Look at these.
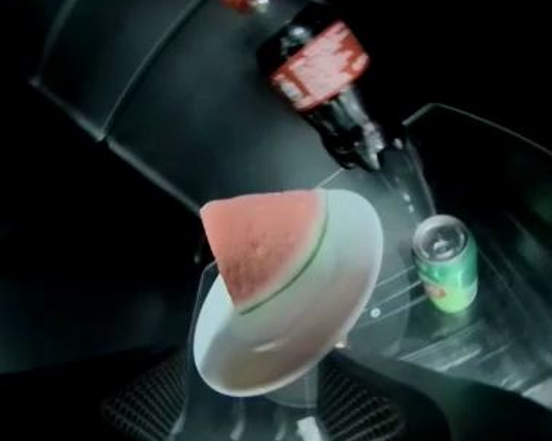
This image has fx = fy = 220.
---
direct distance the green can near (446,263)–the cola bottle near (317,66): 0.196m
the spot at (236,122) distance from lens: 0.250m
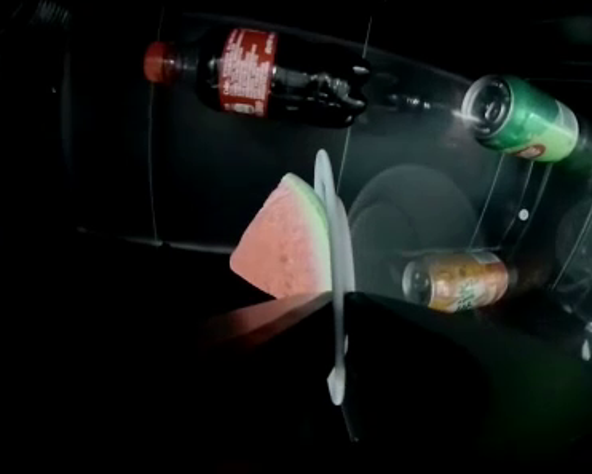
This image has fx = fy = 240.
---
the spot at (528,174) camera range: 0.305m
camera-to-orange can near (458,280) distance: 0.218m
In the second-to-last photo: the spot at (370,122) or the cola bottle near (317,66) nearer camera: The cola bottle near (317,66)
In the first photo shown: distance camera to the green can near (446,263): 0.181m
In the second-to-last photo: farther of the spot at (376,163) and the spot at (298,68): The spot at (376,163)
